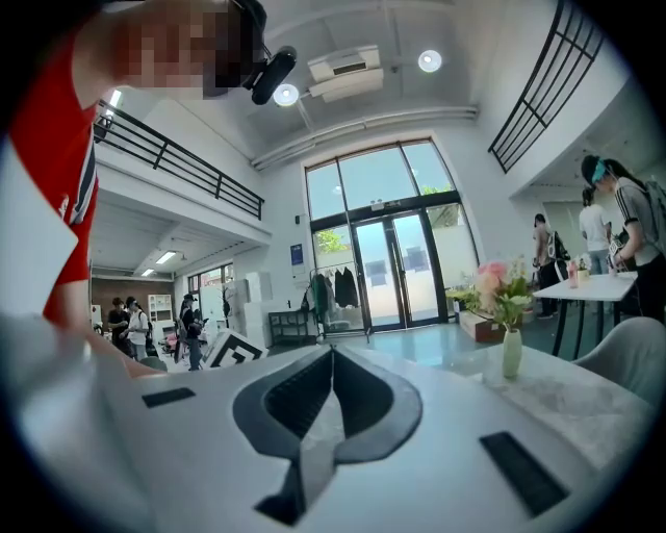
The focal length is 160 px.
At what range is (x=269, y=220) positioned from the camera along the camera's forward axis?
12.086ft

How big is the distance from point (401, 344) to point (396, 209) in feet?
8.578

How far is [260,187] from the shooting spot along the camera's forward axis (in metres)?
3.798

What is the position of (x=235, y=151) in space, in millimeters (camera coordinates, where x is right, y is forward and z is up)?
(-2532, 3040, 2922)

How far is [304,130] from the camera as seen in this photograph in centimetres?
354.6

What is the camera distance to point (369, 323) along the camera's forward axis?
10.246 feet

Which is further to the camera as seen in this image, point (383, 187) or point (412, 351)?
point (383, 187)

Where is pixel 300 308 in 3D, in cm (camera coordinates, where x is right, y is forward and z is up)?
(-70.3, 301.7, -84.1)

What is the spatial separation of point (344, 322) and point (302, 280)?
1.273 m

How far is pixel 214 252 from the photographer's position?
13.166 feet

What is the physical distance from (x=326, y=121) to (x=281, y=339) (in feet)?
18.223

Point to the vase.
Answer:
(512, 350)

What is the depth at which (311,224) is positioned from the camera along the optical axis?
11.733 feet

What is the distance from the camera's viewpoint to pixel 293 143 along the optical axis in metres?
3.170

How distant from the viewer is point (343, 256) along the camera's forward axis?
3.368 metres

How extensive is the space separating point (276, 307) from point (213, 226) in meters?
2.081
